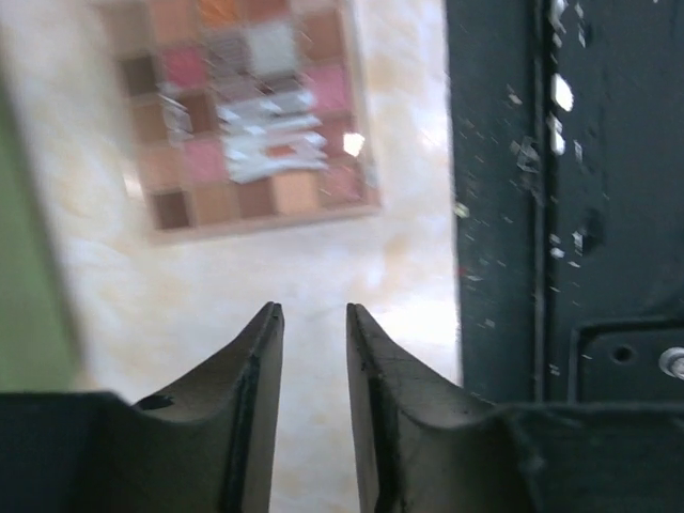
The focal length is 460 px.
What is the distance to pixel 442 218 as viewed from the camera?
0.657ft

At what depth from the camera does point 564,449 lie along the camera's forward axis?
0.033 meters

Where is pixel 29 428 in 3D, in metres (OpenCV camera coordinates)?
(-0.022, 0.012, 0.031)

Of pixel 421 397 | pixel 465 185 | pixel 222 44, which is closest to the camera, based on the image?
pixel 421 397

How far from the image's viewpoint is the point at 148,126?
0.198 meters

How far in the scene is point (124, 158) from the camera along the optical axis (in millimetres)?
204

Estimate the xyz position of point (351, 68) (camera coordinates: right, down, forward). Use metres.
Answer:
(0.003, -0.076, 0.187)

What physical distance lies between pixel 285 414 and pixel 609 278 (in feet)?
0.528

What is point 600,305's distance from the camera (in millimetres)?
203

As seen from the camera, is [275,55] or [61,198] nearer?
[275,55]

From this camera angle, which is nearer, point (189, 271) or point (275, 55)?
point (275, 55)

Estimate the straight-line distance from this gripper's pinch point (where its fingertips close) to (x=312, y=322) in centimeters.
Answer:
7.1

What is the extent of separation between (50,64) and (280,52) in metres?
0.104

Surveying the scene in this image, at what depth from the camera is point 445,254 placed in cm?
20.5

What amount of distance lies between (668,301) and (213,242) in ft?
0.647

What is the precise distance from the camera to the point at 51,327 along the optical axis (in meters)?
0.214

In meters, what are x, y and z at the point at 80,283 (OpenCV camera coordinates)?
(-0.131, 0.014, 0.223)

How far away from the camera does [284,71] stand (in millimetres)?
189

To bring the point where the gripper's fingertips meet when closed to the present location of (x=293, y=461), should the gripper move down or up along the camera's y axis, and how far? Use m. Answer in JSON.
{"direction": "down", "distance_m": 0.088}

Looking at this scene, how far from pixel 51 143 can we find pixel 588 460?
0.239 meters

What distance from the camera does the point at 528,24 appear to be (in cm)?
18.6

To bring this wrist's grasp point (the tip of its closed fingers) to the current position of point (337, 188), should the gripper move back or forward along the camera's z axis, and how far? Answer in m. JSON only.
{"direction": "forward", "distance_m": 0.051}

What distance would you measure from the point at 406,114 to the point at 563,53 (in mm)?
62

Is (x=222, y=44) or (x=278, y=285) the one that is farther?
(x=278, y=285)

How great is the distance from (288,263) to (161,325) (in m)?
0.073

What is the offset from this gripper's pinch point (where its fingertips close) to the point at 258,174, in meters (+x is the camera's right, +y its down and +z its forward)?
(-0.027, -0.055, 0.051)

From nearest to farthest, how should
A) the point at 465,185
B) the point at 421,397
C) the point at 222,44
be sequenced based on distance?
the point at 421,397 → the point at 222,44 → the point at 465,185
